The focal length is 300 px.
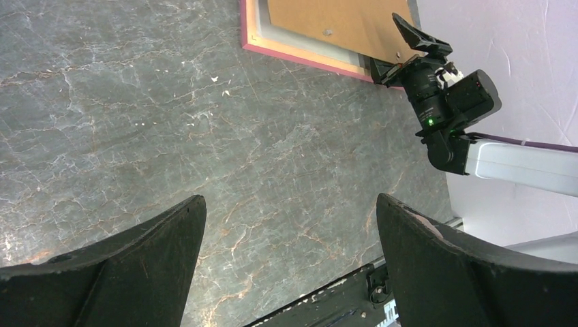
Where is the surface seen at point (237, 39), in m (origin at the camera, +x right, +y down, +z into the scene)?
(-0.085, -0.189, 0.446)

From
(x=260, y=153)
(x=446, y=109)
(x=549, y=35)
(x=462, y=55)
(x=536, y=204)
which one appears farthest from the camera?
(x=462, y=55)

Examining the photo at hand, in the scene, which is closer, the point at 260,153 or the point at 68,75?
the point at 68,75

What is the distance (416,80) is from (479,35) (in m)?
0.346

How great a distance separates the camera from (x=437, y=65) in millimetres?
513

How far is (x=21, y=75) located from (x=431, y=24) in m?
0.860

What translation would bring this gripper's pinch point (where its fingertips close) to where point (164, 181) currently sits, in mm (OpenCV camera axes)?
(-159, 3, 216)

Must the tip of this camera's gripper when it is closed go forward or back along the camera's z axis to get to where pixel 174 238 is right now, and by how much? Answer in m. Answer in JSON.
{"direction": "back", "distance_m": 0.041}

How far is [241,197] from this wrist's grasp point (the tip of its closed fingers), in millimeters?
286

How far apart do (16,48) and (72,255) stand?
340 millimetres

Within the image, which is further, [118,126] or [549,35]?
[549,35]

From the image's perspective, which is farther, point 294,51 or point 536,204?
point 536,204

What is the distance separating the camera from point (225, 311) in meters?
0.395

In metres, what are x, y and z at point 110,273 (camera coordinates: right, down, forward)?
(-0.045, 0.027, 0.071)

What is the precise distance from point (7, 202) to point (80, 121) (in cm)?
10.1

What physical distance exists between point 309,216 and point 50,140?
1.164 ft

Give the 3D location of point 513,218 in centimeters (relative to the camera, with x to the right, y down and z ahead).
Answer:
(53.0, 13.0, 70.3)

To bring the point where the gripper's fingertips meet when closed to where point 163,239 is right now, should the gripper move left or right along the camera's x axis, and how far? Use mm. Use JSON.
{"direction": "left", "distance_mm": 42}

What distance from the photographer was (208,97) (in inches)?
16.14

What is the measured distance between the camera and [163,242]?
10.0 centimetres

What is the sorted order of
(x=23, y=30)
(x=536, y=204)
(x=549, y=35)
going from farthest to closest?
(x=536, y=204) → (x=549, y=35) → (x=23, y=30)

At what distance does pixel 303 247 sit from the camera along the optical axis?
1.574ft

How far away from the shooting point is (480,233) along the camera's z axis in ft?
2.529

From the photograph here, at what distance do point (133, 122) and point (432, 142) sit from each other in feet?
1.455

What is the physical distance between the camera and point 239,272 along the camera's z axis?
0.412 m

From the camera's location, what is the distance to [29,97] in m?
0.297

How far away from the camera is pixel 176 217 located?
0.364ft
